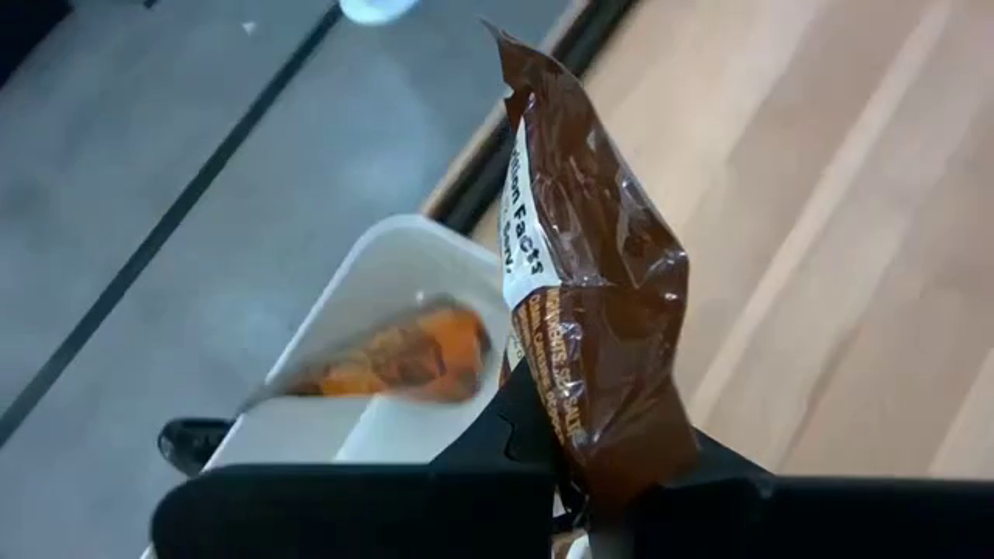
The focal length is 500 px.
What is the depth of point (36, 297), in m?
1.547
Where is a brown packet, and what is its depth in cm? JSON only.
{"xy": [592, 250], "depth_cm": 7.7}
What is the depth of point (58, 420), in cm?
138.9
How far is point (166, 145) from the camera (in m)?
1.611
